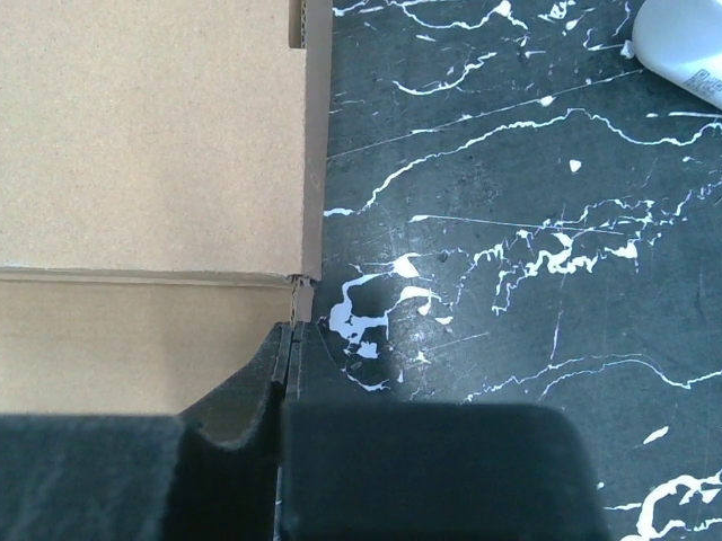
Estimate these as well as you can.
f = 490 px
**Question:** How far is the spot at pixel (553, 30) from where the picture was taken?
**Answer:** 19.3 centimetres

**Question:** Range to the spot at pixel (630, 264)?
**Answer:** 18.8 centimetres

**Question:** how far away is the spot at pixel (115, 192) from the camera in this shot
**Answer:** 12.6 centimetres

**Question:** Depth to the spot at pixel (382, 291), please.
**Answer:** 18.7 centimetres

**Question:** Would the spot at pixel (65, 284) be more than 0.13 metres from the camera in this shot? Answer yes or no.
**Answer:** yes

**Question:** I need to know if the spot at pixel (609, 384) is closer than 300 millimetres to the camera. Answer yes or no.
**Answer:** yes

